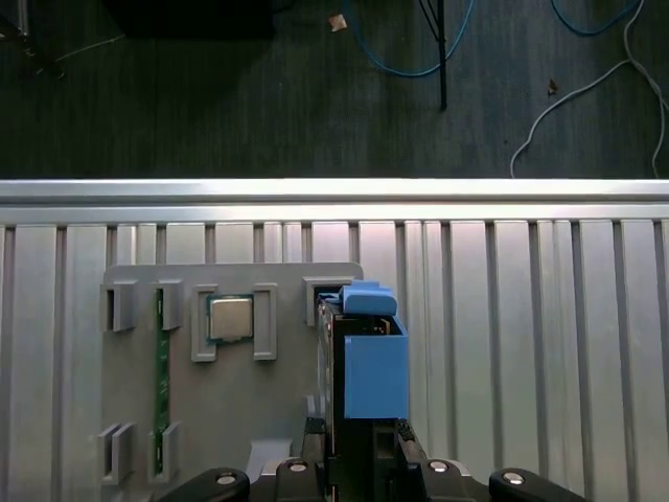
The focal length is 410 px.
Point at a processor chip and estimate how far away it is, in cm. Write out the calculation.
Position in the image: (229, 317)
Opposite edges: (231, 296), (231, 341)
Apparent span = 341 − 296 = 45 px
Physical span ≈ 3.5 cm
Distance from the camera = focal length × physical span / apparent span = 410 × 3.5 / 45 = 31.9 cm
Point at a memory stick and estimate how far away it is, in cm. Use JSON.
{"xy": [161, 366], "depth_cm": 30.4}
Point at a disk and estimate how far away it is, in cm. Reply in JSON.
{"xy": [370, 366], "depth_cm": 12.5}
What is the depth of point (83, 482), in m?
0.319
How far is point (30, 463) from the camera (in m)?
0.317
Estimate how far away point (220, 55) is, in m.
1.167
